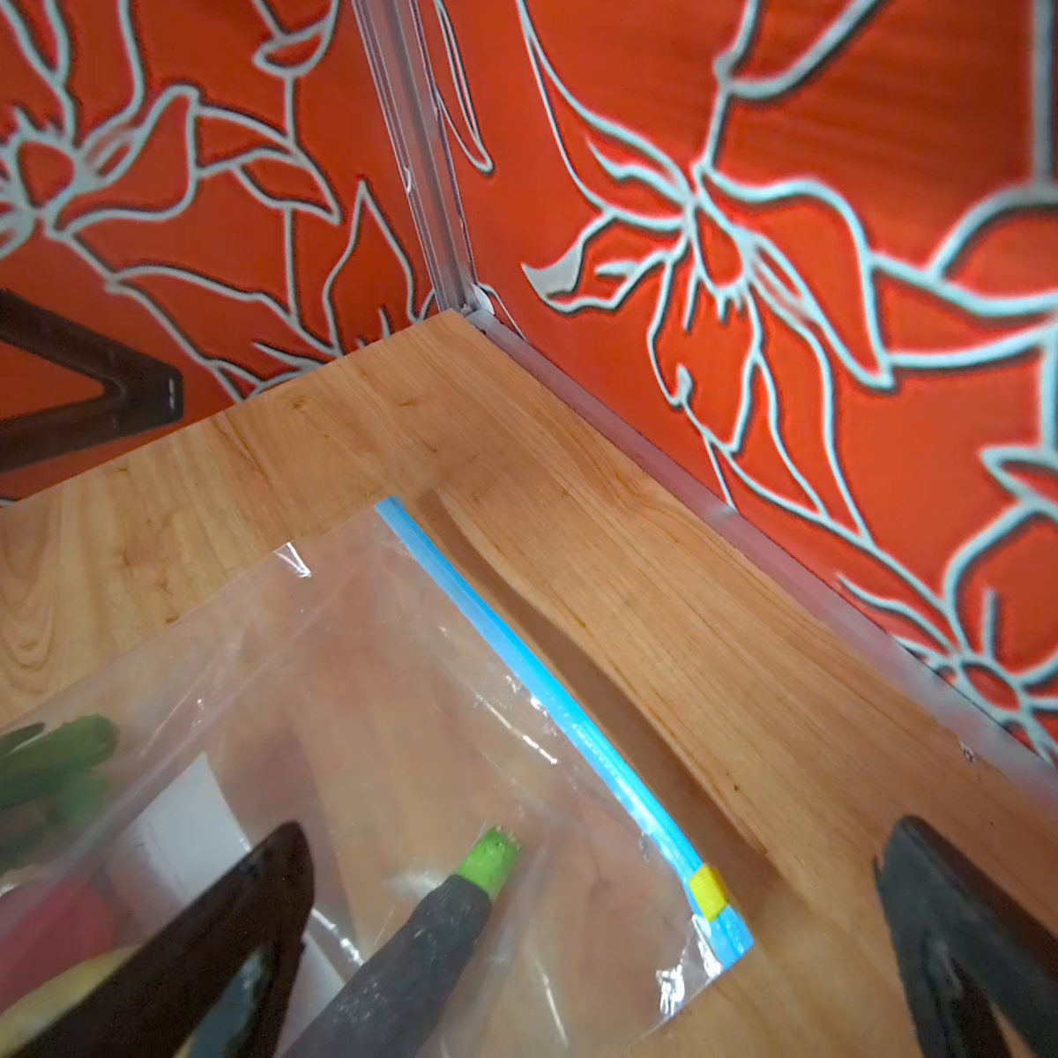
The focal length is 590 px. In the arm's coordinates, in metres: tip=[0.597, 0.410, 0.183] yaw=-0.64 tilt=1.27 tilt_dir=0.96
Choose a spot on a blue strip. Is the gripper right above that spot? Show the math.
Blue strip: at (729, 935)
Spot straight below the gripper: (636, 1019)
Offset right in the picture ≈ 0.032 m
Offset up in the picture ≈ 0.017 m
Picture right, in the arm's axes = (cos(yaw), sin(yaw)) = (cos(-0.64), sin(-0.64)) = (0.802, -0.597)
Picture up, in the arm's axes = (-sin(yaw), cos(yaw)) = (0.597, 0.802)
Move = offset right * picture right + offset up * picture up = 0.032 * (0.802, -0.597) + 0.017 * (0.597, 0.802) = (0.036, -0.005) m
New position = tip + move = (0.597, 0.410) + (0.036, -0.005) = (0.633, 0.405) m
Length of the move = sqrt(0.036^2 + (-0.005)^2) = 0.036 m
Lined up (within 0.02 m)? 0.036 >= 0.02, so no
